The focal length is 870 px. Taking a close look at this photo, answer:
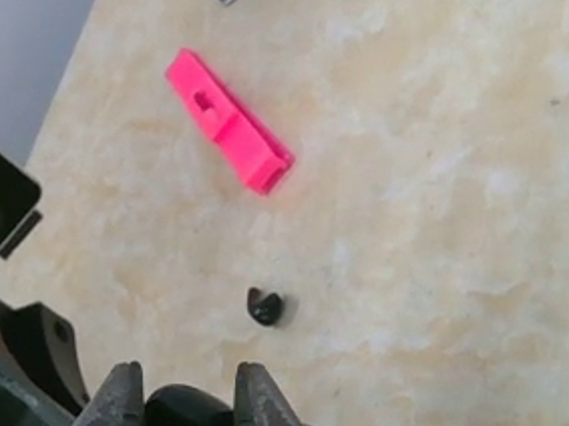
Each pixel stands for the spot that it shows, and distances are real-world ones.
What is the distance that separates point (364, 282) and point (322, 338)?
3.5 cm

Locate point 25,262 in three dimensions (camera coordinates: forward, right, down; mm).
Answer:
(654, -200, 38)

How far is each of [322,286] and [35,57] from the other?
437 millimetres

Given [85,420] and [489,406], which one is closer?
[85,420]

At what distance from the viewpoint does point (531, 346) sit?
0.358 metres

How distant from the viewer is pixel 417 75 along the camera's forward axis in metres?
0.459

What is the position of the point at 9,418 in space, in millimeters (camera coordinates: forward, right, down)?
(231, -76, 57)

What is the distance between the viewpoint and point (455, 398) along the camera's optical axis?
0.370m

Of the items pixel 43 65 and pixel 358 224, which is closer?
pixel 358 224

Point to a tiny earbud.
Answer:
(266, 308)

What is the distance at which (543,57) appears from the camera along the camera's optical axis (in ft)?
1.354

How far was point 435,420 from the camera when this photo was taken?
0.371 metres

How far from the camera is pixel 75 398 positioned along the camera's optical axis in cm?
26.7

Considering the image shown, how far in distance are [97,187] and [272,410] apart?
1.727ft

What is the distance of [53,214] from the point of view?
0.650m

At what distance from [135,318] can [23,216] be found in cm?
23.0

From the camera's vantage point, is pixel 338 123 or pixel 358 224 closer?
pixel 358 224

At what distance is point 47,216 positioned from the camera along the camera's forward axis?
2.153ft
